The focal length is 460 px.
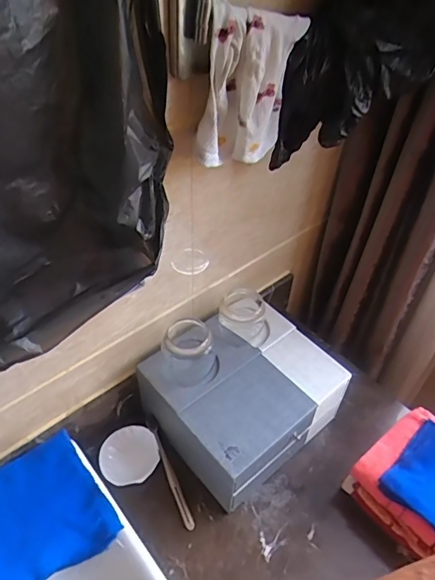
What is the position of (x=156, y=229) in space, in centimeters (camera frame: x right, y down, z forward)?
(-6.5, -6.4, 49.7)

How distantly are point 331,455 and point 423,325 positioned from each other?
0.316 m

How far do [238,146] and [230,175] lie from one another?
0.241 feet

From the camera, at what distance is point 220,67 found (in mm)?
461

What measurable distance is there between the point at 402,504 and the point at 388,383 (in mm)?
369

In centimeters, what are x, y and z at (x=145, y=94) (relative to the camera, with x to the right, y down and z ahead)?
(-6.6, -17.9, 42.5)

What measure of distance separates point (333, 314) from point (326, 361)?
25.6 cm

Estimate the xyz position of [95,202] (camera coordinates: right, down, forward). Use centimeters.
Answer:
(-11.4, -8.2, 43.2)

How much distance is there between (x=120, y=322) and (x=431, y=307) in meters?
0.565

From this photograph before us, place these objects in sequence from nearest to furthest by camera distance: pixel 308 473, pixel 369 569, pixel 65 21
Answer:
pixel 65 21 → pixel 369 569 → pixel 308 473

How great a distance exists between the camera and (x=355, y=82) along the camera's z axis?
20.19 inches

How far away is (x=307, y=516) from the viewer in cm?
70.2

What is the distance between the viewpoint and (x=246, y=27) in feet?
1.478

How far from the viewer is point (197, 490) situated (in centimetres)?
71.5

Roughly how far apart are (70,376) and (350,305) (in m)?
0.542

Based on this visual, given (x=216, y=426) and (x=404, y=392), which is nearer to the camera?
(x=216, y=426)

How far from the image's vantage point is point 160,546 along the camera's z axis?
662mm

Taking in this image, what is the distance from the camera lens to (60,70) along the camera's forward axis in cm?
34.4

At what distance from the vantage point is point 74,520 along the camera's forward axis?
0.556 m

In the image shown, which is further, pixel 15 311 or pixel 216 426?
pixel 216 426

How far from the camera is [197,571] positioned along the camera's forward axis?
2.105ft

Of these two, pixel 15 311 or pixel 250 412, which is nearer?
pixel 15 311

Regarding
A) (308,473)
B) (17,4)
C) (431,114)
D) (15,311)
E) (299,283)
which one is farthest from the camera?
(299,283)
